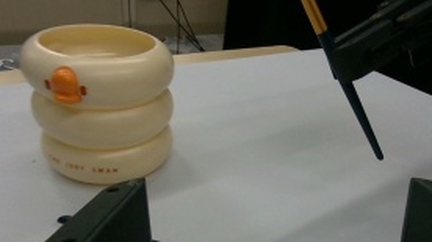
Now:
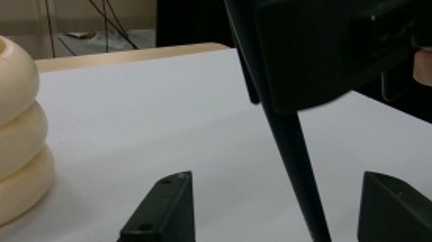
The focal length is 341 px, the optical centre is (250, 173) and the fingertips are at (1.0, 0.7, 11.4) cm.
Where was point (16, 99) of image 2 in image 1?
[160, 81]
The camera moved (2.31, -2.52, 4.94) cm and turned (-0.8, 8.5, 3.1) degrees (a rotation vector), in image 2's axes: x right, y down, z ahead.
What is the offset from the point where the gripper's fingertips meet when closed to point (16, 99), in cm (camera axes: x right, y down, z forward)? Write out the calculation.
Same point in image 1: (160, 81)
Lens distortion: small
Without the rotation = (160, 81) rotated by (0.8, -8.5, -3.1) degrees = (97, 77)
Shift in x = 97 − 16 = 81 px
Pixels from centre = 97 − 250 = -153 px
Depth = (focal length × move right − pixels from centre × move ahead) / shift = (341 × 2.31 − (-153) × 4.94) / 81 = (787.71 − (-755.82)) / 81 = 1543.53 / 81 = 19.1 cm
Right of the camera ≈ -13.3 cm
Down from the camera ≈ -4.2 cm
From the fingertips = (right, down, depth) − fingertips = (-13.3, -4.2, 19.1) − (1.0, 0.7, 11.4) = (-14.3, -4.9, 7.7) cm
Between the fingers? no
